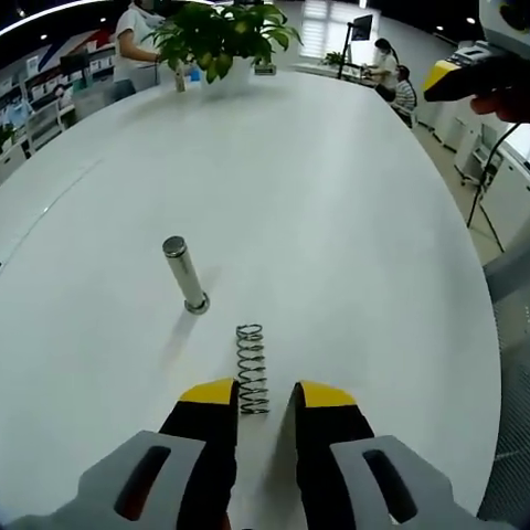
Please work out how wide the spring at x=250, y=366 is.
0.7 inches
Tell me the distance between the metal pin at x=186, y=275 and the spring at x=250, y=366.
2.5 inches
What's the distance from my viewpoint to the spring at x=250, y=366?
5.0 inches
